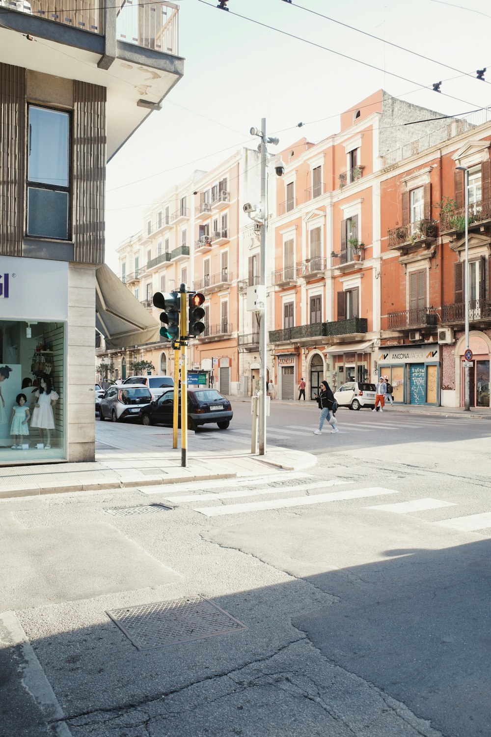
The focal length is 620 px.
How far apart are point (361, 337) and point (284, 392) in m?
9.78

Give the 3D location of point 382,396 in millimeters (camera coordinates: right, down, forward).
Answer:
(6572, 1357, 29734)

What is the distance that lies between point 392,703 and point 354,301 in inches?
1449

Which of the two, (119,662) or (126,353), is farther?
(126,353)

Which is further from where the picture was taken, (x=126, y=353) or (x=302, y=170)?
(x=126, y=353)

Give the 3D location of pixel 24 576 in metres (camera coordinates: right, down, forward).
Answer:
(-1.75, 1.65, 4.90)

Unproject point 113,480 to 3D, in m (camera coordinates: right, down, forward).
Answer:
(-1.99, 1.69, 9.34)

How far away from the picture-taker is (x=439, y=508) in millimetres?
7410

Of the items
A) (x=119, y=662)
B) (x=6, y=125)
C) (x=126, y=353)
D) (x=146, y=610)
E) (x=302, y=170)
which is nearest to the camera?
(x=119, y=662)

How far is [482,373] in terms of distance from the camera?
29703 mm

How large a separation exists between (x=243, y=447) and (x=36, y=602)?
10184 mm

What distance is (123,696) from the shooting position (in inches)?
122

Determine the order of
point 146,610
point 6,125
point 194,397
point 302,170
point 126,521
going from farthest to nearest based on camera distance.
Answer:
point 302,170 > point 194,397 > point 6,125 > point 126,521 > point 146,610

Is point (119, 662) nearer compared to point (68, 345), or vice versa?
point (119, 662)

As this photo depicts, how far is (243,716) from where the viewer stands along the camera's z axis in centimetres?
289

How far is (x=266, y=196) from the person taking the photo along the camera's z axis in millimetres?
13125

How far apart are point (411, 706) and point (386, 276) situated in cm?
3455

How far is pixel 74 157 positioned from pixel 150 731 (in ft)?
34.5

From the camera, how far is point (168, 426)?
72.3 ft

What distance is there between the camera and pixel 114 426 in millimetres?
22188

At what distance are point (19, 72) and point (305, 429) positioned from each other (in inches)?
491

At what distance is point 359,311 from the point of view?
1510 inches

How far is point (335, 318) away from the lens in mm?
40156
